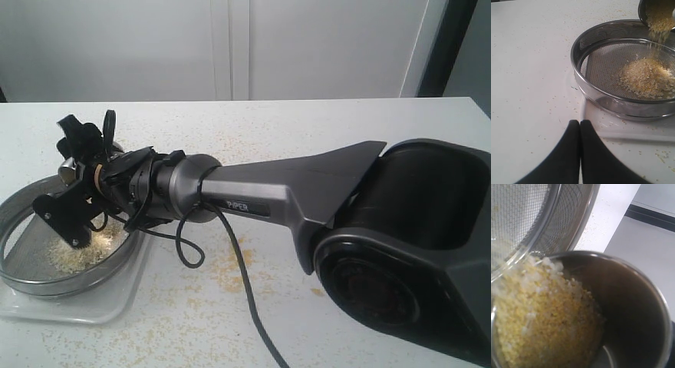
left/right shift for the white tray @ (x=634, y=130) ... 77 millimeters to the right
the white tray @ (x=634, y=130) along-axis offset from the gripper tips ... 119 millimeters
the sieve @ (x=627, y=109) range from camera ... 243 millimeters
